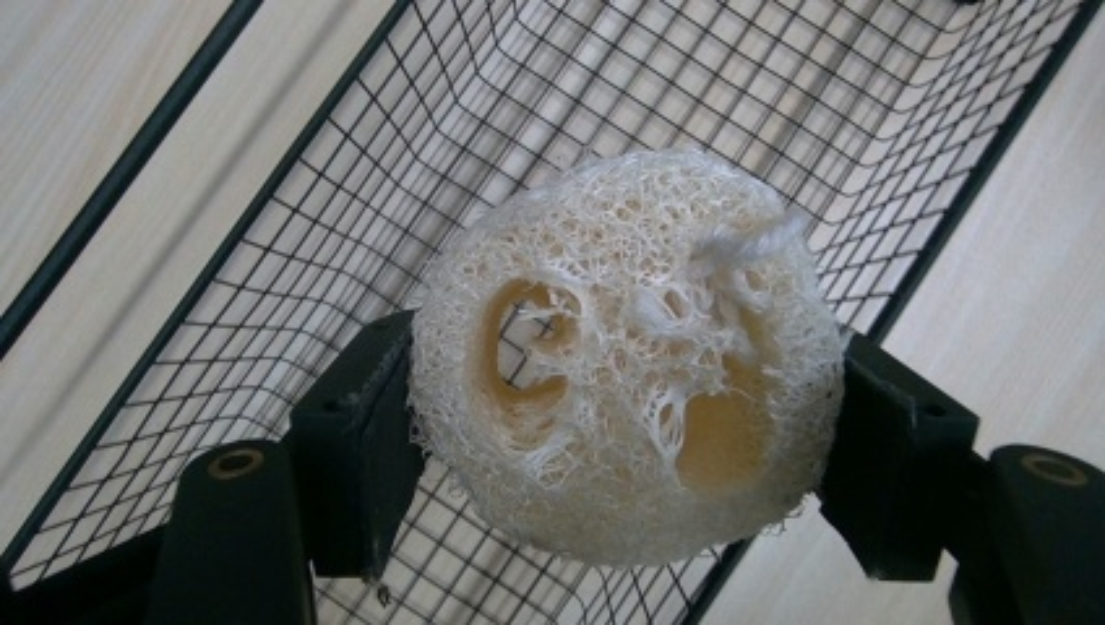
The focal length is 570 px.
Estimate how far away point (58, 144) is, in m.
0.22
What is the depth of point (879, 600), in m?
0.21
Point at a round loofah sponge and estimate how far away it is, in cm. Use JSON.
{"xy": [626, 384], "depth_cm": 6.6}
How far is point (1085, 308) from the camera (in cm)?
21.7
